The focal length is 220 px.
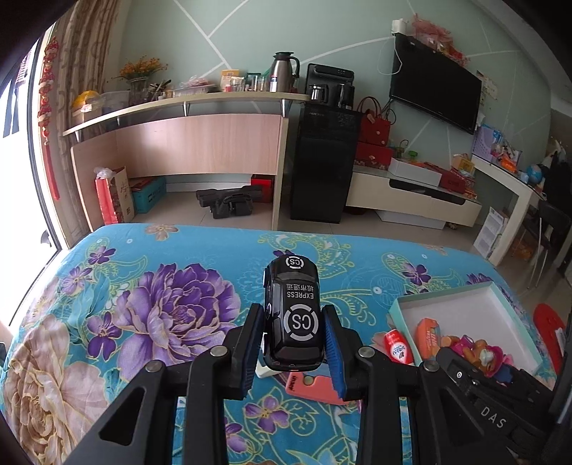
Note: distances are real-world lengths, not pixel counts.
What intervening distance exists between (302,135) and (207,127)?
0.59m

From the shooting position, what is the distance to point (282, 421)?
0.17 meters

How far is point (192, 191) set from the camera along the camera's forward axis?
1.55m

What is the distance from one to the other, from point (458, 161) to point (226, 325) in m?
2.14

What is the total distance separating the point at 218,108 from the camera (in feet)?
3.98

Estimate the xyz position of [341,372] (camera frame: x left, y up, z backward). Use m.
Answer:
(-0.018, -0.042, -0.067)

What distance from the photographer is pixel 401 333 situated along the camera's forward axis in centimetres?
25.6

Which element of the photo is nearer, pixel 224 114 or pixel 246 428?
pixel 246 428

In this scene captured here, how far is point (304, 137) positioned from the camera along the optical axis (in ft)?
3.45

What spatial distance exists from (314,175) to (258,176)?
421mm

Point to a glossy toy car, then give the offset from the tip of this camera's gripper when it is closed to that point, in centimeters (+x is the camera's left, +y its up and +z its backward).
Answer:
(292, 315), offset (-0.2, 0.4, 2.6)

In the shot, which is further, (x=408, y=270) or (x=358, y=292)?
(x=408, y=270)

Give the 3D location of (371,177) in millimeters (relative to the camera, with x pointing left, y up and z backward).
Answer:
(-496, 455, -1218)

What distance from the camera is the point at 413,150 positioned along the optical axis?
1427mm

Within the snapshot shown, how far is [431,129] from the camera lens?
1.31 m

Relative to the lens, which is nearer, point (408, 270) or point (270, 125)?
point (408, 270)

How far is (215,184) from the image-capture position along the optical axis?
5.001 feet

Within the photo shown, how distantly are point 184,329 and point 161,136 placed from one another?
4.603ft
